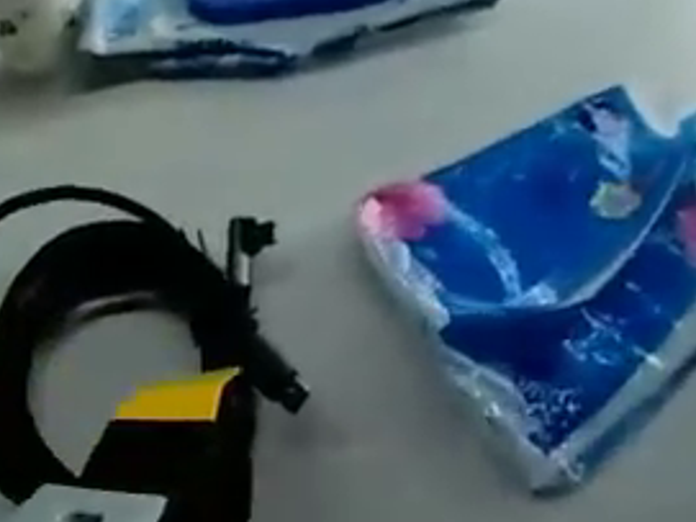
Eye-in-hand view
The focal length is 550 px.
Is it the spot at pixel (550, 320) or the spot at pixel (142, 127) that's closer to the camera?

the spot at pixel (550, 320)

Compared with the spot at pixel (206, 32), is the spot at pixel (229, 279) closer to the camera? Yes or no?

yes

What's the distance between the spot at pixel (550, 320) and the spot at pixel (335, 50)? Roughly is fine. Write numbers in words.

one hundred fifty-two millimetres

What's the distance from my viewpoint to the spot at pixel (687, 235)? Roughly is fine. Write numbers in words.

one hundred seventy-one millimetres

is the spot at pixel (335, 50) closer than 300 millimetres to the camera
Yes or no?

yes

